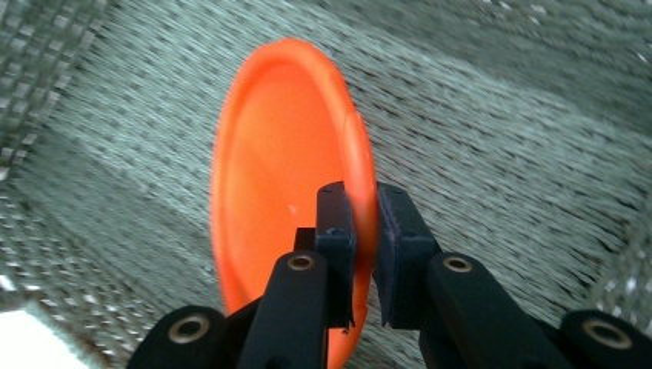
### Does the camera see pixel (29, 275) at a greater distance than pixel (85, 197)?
Nope.

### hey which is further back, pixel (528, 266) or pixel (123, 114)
Pixel (123, 114).

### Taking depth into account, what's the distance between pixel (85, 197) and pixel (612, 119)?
~33.6 cm.

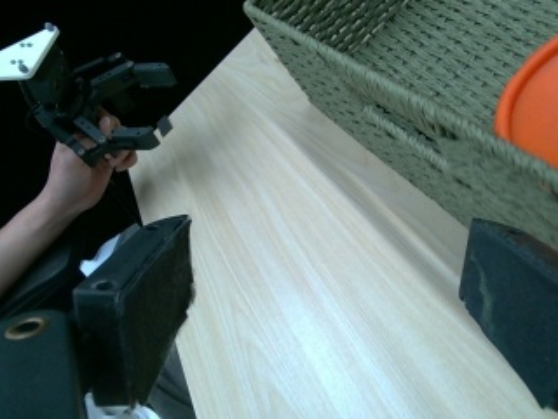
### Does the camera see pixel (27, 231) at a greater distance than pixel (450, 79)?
Yep.

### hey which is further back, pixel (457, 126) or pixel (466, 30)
Pixel (466, 30).

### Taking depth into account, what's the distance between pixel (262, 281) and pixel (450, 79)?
~22.8 cm.

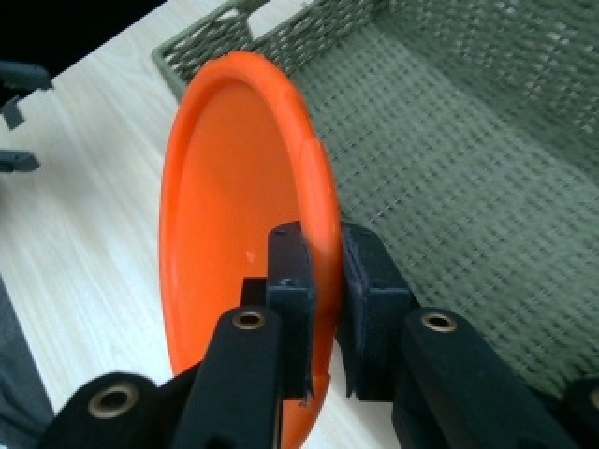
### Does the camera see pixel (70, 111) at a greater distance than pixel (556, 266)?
Yep.

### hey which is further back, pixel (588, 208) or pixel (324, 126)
Pixel (324, 126).

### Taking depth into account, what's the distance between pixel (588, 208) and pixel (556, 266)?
~5.7 cm.

